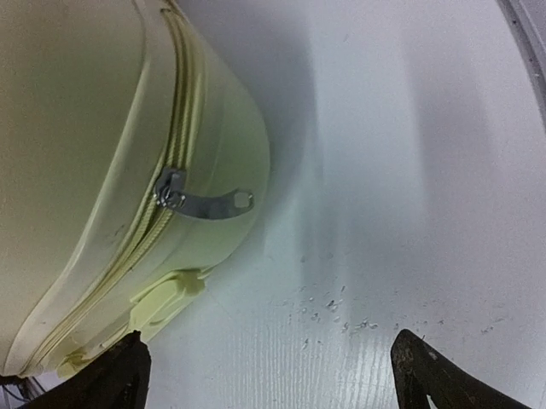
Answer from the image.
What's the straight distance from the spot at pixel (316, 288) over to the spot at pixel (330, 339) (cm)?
3.6
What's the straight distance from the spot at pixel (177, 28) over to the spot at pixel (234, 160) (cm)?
7.2
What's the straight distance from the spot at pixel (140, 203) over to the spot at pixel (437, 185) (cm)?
16.4
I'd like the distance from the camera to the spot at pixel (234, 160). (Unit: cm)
13.5
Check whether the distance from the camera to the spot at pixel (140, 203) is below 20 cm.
yes
